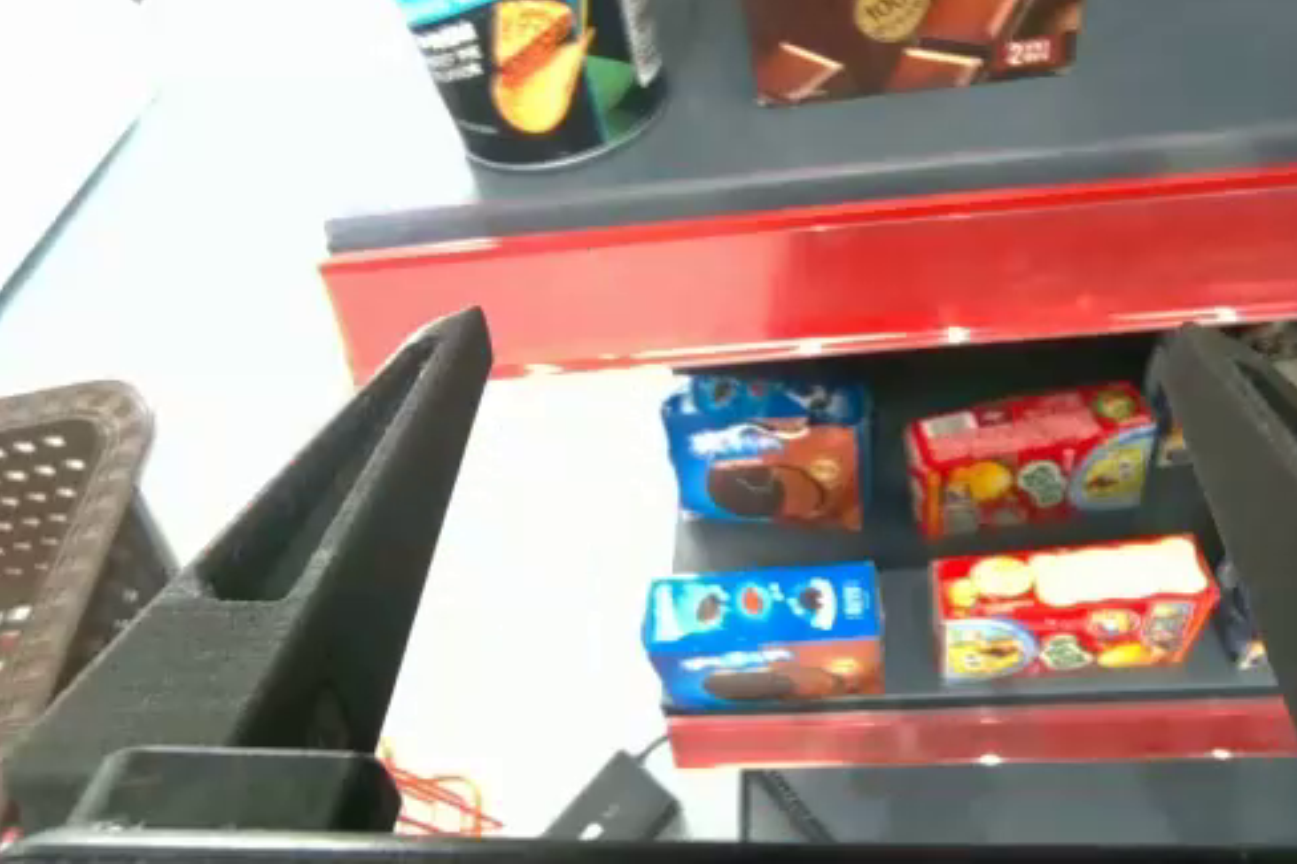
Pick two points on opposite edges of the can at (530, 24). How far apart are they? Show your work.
Actual size ≈ 6.1 cm
Edges: (419, 44), (649, 3)
Apparent size = √((649 - 419)² + (44 - 3)²) = 234 px
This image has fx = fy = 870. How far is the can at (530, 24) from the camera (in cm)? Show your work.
Distance from the camera = focal length · actual size / apparent size = 870 · 6.1 / 234 = 22.7 cm
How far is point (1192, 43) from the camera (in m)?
0.242
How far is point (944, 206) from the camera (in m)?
0.223
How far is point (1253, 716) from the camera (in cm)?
51.4
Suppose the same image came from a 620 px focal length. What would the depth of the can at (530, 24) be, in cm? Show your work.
Distance from the camera = focal length · actual size / apparent size = 620 · 6.1 / 234 = 16.2 cm
